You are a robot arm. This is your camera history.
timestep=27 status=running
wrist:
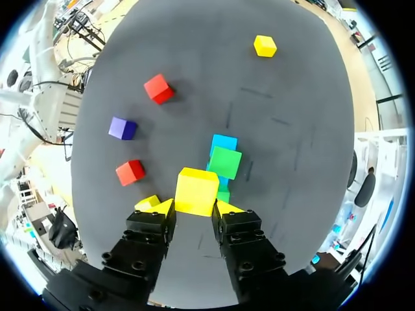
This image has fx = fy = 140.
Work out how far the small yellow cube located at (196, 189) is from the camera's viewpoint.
Maybe 9.5 cm.
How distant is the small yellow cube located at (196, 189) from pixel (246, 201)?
roughly 13.7 cm
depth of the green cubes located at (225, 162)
Roughly 13.9 cm.
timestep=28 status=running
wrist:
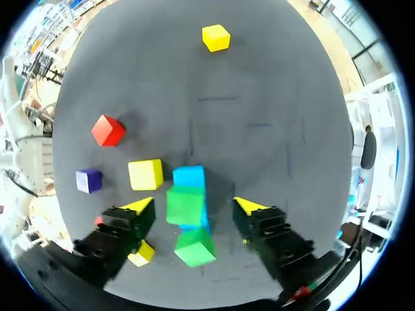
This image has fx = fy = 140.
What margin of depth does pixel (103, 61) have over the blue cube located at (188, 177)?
Roughly 3.9 cm.
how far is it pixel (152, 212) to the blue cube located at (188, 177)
Straight line: 5.0 cm.
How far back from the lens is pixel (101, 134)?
Roughly 13.9 cm from the viewpoint.
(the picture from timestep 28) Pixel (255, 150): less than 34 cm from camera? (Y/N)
Y
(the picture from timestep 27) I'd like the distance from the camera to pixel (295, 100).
Maybe 18.1 cm.
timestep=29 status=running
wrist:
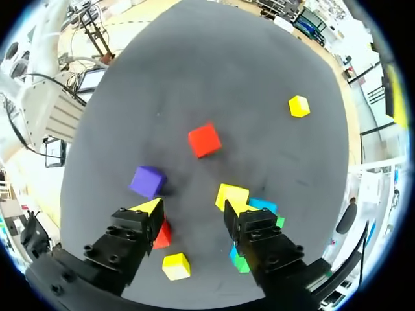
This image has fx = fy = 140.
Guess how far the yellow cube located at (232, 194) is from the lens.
15.0 cm or so.
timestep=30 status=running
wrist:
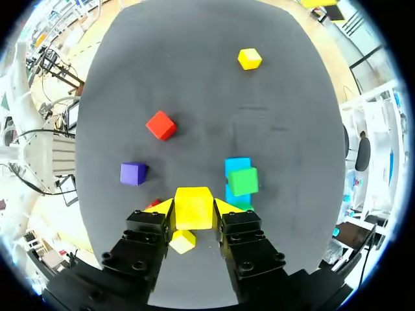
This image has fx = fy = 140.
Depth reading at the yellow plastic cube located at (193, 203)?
Maybe 10.0 cm.
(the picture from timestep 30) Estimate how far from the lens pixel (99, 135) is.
That's 21.2 cm.
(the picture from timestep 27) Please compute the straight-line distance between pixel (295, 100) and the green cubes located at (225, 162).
It comes to 17.6 cm.
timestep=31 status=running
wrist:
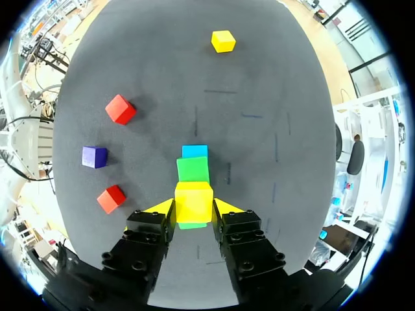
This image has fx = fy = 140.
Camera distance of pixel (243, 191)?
Approximately 19.6 cm.
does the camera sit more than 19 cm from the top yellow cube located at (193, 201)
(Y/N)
N
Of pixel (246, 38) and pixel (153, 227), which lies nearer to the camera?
That's pixel (153, 227).
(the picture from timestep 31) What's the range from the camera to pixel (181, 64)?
Roughly 18.9 cm from the viewpoint.
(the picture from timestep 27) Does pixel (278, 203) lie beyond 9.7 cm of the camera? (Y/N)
Y
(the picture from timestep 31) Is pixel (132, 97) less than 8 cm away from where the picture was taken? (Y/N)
N
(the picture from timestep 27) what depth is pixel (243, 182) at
Looks like 19.5 cm.
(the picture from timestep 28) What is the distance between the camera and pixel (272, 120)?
Its depth is about 16.0 cm.
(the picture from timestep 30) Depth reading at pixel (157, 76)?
It's 21.6 cm away.
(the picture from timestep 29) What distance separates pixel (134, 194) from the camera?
That's 16.8 cm.
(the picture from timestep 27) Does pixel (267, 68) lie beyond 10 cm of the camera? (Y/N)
Y
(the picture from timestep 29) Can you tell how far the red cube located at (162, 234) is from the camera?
Estimated at 13.6 cm.
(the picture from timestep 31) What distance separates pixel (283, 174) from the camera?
Approximately 20.0 cm.
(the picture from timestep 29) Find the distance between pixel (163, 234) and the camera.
Roughly 13.7 cm.
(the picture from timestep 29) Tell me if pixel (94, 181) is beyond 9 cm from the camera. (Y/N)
Y
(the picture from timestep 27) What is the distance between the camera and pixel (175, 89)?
It's roughly 19.9 cm from the lens.
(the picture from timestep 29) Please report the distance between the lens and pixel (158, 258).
Roughly 15.7 cm.
